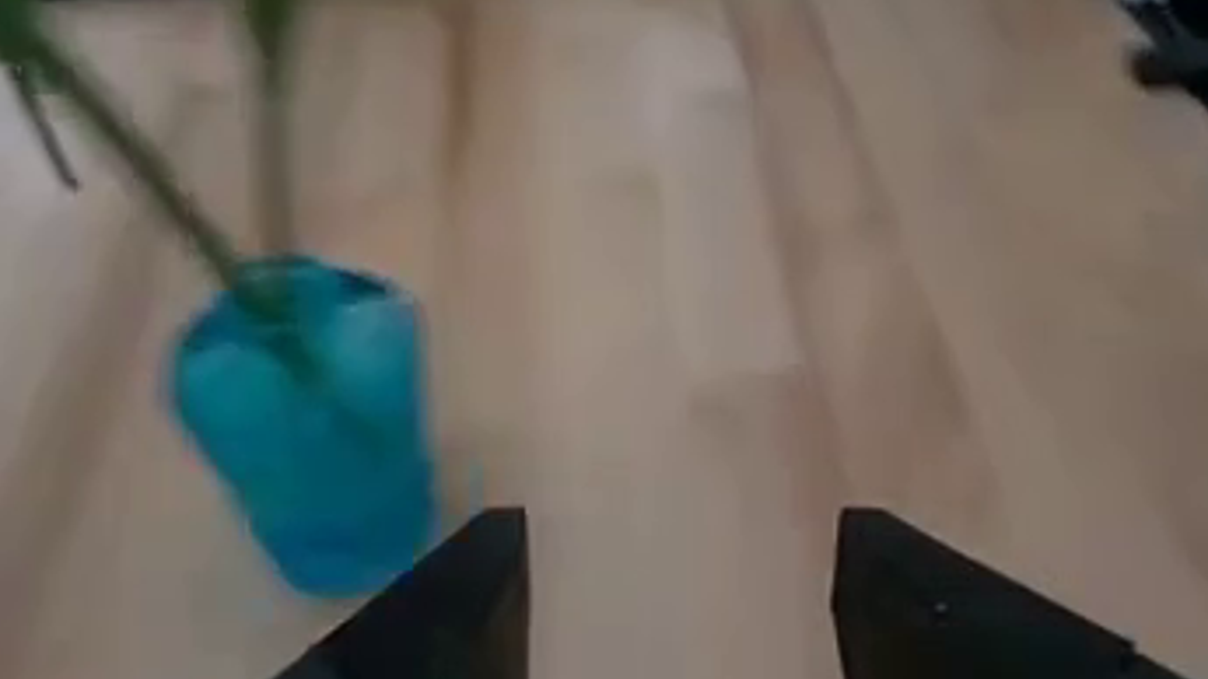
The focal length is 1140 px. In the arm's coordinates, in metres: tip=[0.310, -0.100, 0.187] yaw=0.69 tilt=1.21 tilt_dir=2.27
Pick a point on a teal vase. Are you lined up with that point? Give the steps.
Teal vase: pixel (306, 428)
Spot straight below the gripper: below the picture
Error right in the picture: about -0.089 m
Error up in the picture: about 0.146 m
Picture right, in the arm's axes = (cos(yaw), sin(yaw)) = (cos(0.69), sin(0.69)) = (0.771, 0.637)
Picture up, in the arm's axes = (-sin(yaw), cos(yaw)) = (-0.637, 0.771)
Move = error right * picture right + error up * picture up = -0.089 * (0.771, 0.637) + 0.146 * (-0.637, 0.771) = (-0.162, 0.056) m
Target = tip + move = (0.310, -0.100) + (-0.162, 0.056) = (0.148, -0.044) m
Length of the move = sqrt((-0.162)^2 + 0.056^2) = 0.171 m
Lined up (within 0.02 m)? 0.171 >= 0.02, so no
